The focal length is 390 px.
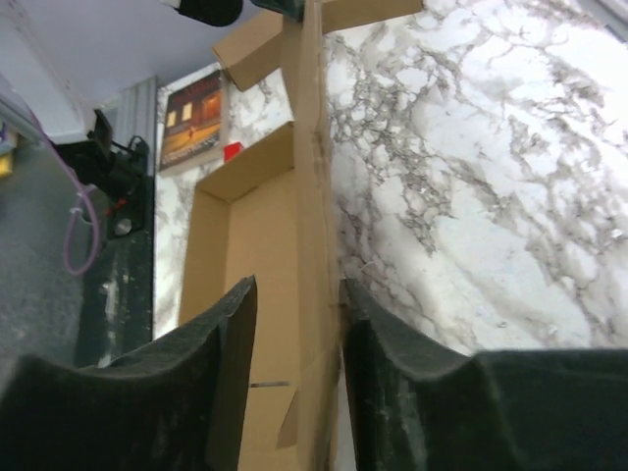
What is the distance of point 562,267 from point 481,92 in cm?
26.6

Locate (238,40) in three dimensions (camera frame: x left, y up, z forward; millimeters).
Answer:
(137, 351, 685)

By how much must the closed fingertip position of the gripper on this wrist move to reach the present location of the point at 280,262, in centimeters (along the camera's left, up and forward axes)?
(3.5, -1.1, 30.8)

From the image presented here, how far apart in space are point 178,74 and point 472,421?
92.6cm

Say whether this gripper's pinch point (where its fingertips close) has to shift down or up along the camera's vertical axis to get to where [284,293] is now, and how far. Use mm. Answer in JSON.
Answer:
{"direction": "down", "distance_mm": 46}

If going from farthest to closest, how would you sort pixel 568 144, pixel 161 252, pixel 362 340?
pixel 161 252 > pixel 568 144 > pixel 362 340

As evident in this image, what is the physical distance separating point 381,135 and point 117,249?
0.448 meters

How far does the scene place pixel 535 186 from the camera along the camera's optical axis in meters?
0.441

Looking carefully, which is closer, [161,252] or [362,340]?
[362,340]

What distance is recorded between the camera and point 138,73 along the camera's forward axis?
0.809 meters

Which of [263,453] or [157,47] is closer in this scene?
[263,453]

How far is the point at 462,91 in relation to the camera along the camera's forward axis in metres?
0.537

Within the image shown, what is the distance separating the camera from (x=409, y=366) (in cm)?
6.6

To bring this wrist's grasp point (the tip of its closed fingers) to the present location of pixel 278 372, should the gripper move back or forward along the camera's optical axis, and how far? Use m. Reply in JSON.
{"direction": "forward", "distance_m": 0.262}

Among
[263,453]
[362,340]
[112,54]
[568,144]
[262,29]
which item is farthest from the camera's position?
[112,54]

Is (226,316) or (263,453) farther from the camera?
(263,453)

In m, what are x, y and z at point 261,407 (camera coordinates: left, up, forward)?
(0.057, -0.179, 0.404)

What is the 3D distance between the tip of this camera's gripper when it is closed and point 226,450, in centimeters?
6.8

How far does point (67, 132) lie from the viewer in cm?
52.5

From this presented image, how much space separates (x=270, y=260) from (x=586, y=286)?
1.098ft

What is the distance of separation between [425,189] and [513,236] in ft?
0.386

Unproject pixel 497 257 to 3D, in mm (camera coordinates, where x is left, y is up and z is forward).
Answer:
(-198, -22, 420)

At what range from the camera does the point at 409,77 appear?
582 mm

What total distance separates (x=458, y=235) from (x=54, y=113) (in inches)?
21.10

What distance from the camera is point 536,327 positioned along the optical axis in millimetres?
377

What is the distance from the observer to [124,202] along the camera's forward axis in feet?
2.133

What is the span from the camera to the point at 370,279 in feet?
1.496
